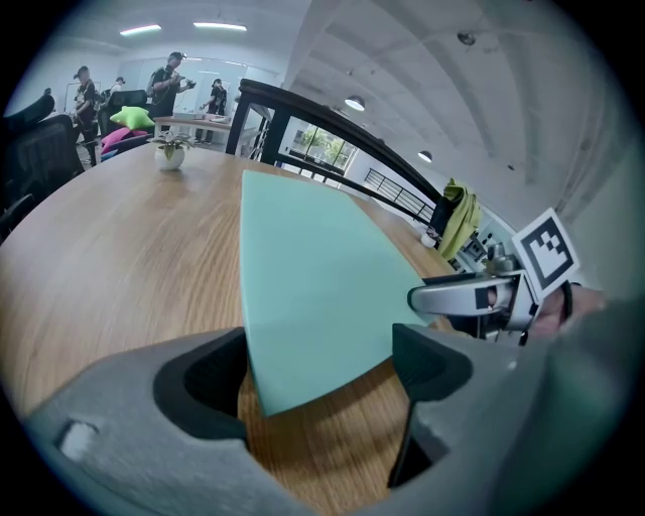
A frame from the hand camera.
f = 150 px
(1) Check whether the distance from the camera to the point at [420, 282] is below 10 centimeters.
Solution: nope
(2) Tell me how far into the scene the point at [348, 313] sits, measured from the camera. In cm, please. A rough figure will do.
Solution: 10
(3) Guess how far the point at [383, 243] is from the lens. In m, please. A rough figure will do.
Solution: 0.17
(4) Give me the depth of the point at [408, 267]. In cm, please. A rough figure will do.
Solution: 16
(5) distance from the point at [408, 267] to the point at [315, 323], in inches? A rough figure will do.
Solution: 5
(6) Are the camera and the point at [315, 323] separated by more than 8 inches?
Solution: nope
